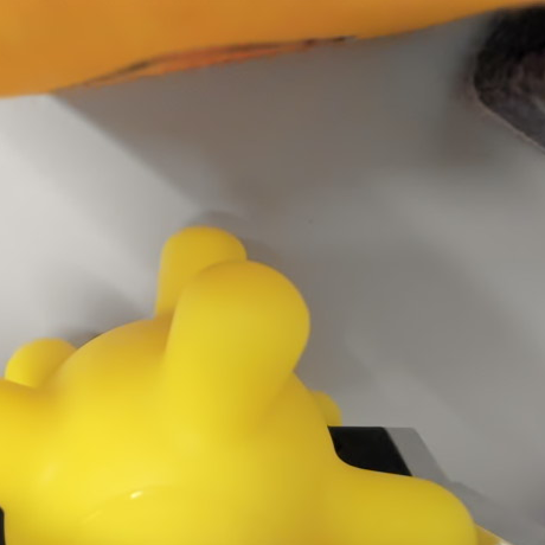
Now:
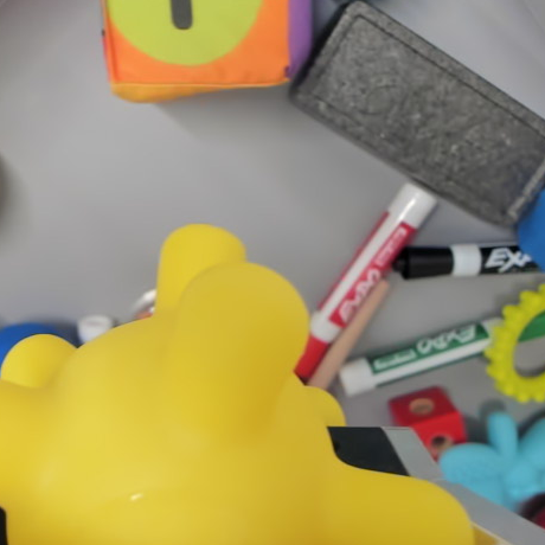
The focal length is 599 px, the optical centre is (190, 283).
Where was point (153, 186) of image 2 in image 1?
[78, 331]
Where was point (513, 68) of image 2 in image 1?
out of view
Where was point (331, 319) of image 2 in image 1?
out of view
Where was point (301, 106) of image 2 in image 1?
[541, 113]
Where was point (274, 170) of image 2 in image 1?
[409, 288]
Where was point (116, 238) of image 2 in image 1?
out of view
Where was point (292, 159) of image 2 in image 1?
[461, 260]
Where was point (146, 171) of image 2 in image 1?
[56, 292]
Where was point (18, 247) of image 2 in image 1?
out of view
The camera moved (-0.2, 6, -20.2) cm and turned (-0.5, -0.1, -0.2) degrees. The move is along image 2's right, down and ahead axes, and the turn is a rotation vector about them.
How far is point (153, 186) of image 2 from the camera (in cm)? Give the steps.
In image 1: (78, 331)
Lens distortion: small
Without the rotation = (78, 331) rotated by (0.5, 0.1, 0.2) degrees = (79, 325)
Disparity in y = 325 - 186 = 139 px
Pixels from centre = 325 - 283 = 42 px
Depth = (focal length * move down - pixels from centre * move ahead) / disparity = (599 * 6 - 42 * (-20.2)) / 139 = (3594 - (-848.4)) / 139 = 4442.4 / 139 = 32.0 cm
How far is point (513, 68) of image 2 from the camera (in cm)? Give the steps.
In image 1: out of view, so can't triangulate
Depth by eye ~ 30.3 cm
